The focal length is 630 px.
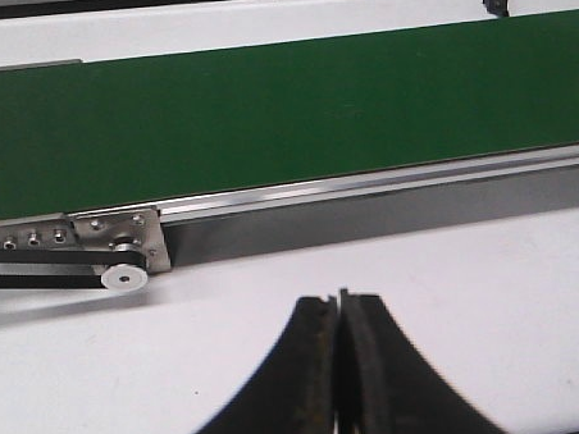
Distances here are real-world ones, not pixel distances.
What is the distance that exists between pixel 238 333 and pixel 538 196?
0.249 metres

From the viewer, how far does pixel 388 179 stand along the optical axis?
16.05 inches

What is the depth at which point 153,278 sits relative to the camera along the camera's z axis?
442 mm

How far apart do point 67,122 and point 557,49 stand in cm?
36.8

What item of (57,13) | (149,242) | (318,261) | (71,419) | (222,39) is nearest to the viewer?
(71,419)

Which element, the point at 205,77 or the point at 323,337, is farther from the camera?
the point at 205,77

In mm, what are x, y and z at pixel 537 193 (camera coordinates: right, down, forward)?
(192, -18, 474)

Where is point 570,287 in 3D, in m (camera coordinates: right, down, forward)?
(0.192, 0.048, 0.420)

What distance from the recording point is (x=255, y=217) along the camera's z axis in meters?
0.473

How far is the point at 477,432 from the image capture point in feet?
0.241

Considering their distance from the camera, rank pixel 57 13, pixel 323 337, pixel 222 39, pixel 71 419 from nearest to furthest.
1. pixel 323 337
2. pixel 71 419
3. pixel 222 39
4. pixel 57 13

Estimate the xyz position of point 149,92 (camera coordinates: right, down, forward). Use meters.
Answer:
(-0.101, -0.090, 0.463)

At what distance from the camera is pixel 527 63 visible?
0.466 meters

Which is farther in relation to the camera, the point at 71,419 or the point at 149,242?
the point at 149,242

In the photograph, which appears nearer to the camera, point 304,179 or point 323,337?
point 323,337

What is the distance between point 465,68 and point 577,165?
0.357ft

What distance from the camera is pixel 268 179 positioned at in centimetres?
40.3

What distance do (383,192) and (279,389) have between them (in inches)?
13.54

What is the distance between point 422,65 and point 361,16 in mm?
187

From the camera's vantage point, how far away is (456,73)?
1.517 ft

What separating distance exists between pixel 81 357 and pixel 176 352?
5.8cm

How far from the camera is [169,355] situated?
40.4 centimetres

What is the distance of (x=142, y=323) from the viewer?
42.0cm
